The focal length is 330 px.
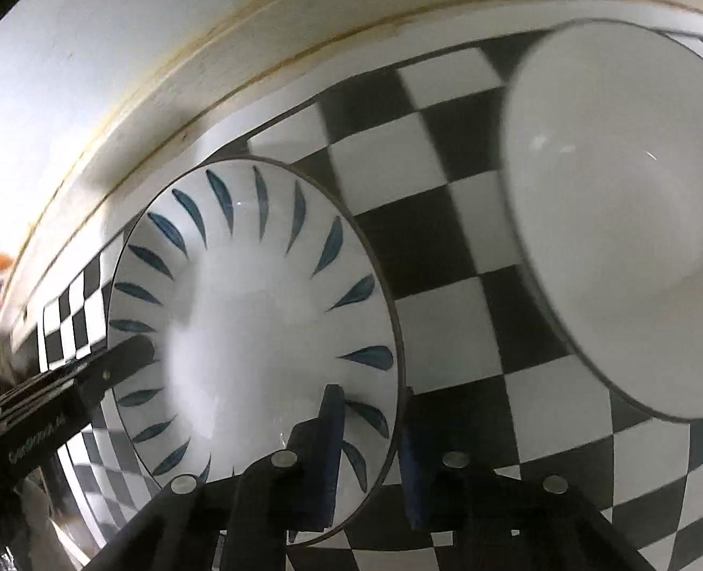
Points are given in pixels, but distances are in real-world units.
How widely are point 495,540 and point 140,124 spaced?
24.8 centimetres

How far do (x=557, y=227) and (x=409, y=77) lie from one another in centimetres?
9.1

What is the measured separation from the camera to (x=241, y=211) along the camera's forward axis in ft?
0.458

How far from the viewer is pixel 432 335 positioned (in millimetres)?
117

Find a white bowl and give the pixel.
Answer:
(653,226)

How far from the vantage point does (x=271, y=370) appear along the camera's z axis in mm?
139

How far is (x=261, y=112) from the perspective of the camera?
155 mm

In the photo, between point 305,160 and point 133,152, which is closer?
point 305,160

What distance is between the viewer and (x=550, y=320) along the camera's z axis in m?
0.102

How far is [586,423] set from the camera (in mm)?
91

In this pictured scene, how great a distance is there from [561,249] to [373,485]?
108mm

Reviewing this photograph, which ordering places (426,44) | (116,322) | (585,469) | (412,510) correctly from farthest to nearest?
(116,322) > (426,44) > (585,469) > (412,510)

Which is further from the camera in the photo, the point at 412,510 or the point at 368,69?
the point at 368,69

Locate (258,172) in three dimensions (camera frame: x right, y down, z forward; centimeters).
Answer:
(-3.8, -4.7, 12.8)

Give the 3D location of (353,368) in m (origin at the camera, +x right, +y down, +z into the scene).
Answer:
(0.001, 0.030, 0.120)

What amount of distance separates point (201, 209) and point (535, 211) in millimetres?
143

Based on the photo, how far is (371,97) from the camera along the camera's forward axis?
13.4 cm

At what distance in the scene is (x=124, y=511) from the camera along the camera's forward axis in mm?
195
